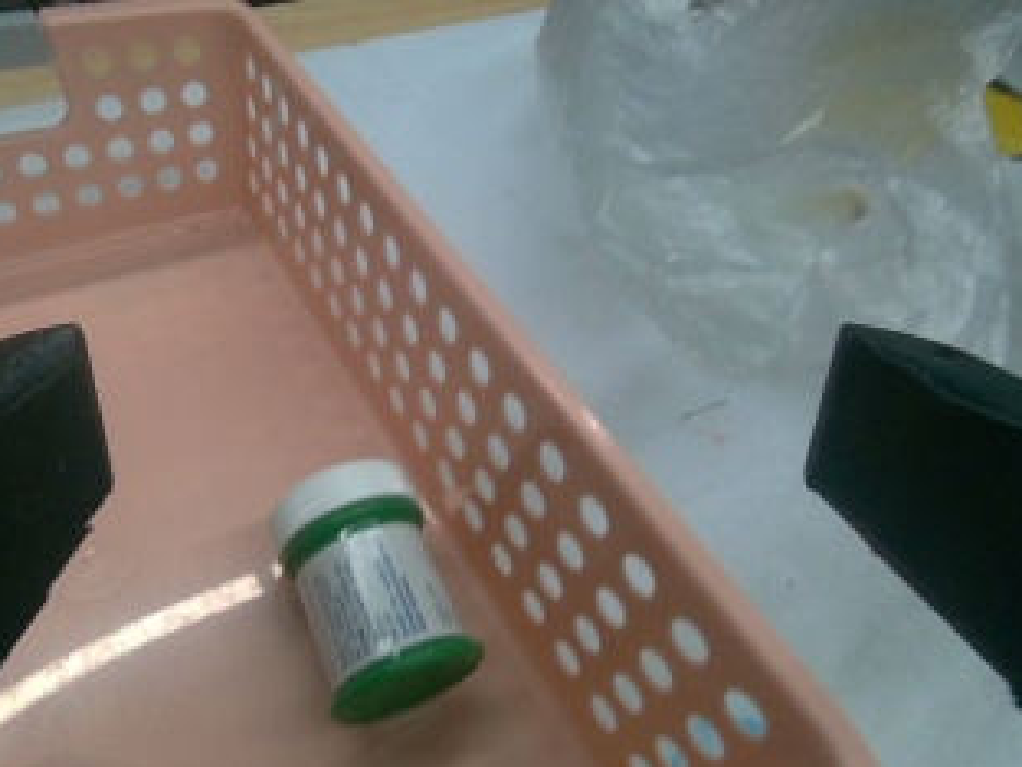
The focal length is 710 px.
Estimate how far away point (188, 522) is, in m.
0.211
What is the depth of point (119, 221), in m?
0.276
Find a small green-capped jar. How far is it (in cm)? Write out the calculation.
Location: (371, 594)
Edge pixels: (319, 472), (416, 705)
Apparent span = sqrt((416 - 319)^2 + (705 - 472)^2) = 252 px
Actual span ≈ 6.2 cm
Depth = focal length * actual span / apparent span = 710 * 6.2 / 252 = 17.5 cm
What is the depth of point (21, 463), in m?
0.068
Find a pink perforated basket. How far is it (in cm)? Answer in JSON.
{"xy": [515, 444], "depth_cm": 16.9}
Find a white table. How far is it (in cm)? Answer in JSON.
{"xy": [499, 149], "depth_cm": 34.9}
